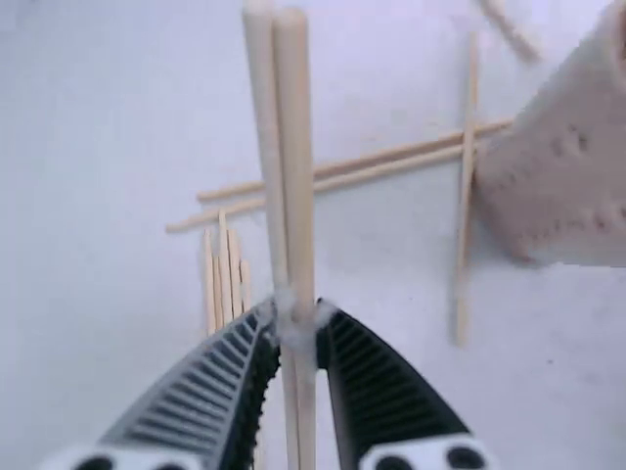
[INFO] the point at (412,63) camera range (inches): 10
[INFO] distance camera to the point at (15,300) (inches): 12
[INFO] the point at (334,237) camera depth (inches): 10
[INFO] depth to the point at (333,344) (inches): 4
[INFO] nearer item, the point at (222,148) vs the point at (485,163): point at (485,163)
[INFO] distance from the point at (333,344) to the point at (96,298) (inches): 9
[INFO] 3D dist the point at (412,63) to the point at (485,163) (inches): 3
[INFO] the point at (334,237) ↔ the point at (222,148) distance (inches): 4
